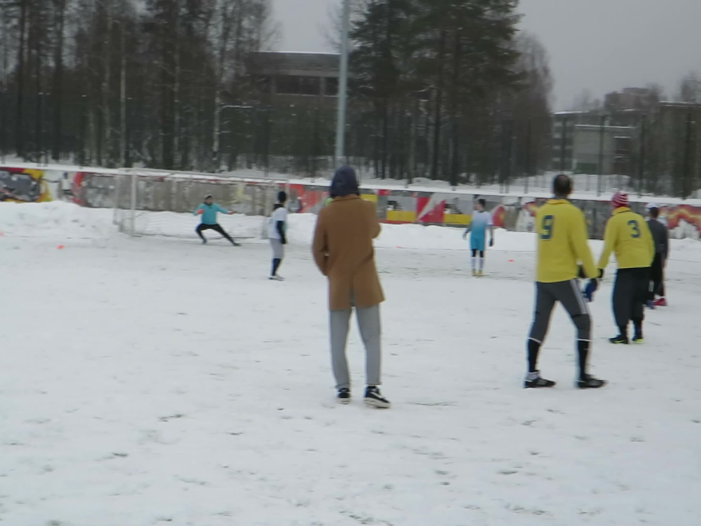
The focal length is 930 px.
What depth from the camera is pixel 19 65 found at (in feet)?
146

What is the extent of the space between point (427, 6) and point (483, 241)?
2581 cm

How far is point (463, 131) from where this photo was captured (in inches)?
1508

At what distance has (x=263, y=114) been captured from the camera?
123ft

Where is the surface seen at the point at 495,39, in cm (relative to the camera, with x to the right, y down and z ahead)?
(679, -1045, 4336)

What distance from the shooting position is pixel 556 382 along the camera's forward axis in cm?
844

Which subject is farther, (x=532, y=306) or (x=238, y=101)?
(x=238, y=101)

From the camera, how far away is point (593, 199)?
104 feet

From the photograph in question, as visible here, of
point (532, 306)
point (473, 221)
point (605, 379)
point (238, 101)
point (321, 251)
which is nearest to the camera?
point (321, 251)

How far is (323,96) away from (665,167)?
1199 inches

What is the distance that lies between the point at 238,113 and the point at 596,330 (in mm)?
27785

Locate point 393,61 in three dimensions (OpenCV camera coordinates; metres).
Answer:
(2.15, -10.20, 46.89)

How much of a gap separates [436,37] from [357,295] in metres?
37.9

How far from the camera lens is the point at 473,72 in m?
43.0

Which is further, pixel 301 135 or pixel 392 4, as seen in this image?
pixel 392 4

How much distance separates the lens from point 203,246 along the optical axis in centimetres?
2457

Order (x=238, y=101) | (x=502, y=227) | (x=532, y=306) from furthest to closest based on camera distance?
(x=238, y=101) → (x=502, y=227) → (x=532, y=306)

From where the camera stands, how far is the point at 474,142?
3706 centimetres

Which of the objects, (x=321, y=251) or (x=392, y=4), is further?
(x=392, y=4)

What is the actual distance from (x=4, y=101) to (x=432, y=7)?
760 inches

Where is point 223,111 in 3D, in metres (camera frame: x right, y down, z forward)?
(-5.31, -6.35, 38.79)

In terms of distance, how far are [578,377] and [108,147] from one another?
114ft

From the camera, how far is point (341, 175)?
7.08 m
